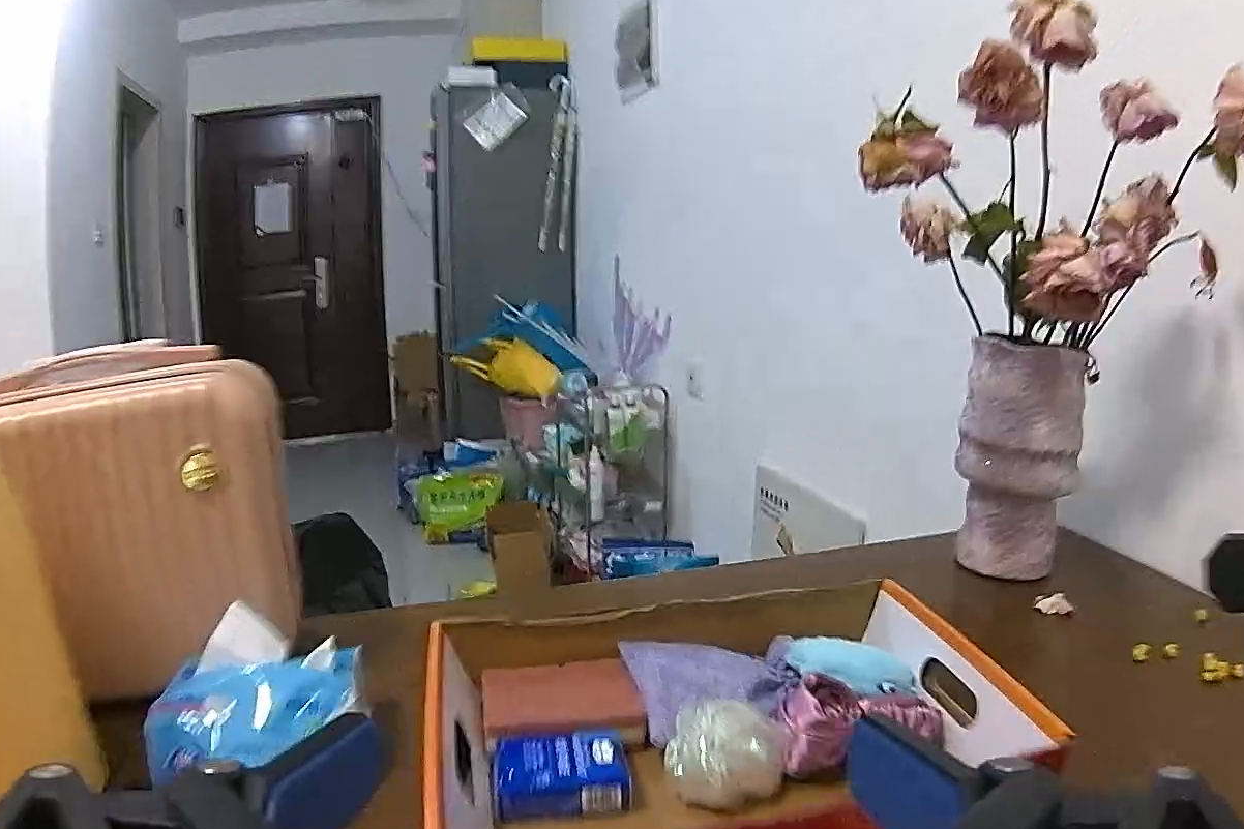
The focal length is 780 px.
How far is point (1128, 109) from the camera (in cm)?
42.8
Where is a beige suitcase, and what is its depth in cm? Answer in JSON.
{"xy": [140, 460], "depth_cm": 43.7}
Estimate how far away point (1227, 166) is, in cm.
45.9
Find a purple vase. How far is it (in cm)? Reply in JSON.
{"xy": [1025, 393], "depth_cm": 64.3}
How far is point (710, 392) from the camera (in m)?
1.943
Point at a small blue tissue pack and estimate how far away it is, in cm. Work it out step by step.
Pixel: (559, 772)
Opposite edges: (493, 781), (628, 769)
Size in the image = sqrt((628 - 493)**2 + (781 - 769)**2) = 136 px
Physical size ~ 7.5 cm
Depth = focal length * physical size / size in the image = 780 * 7.5 / 136 = 43.0 cm
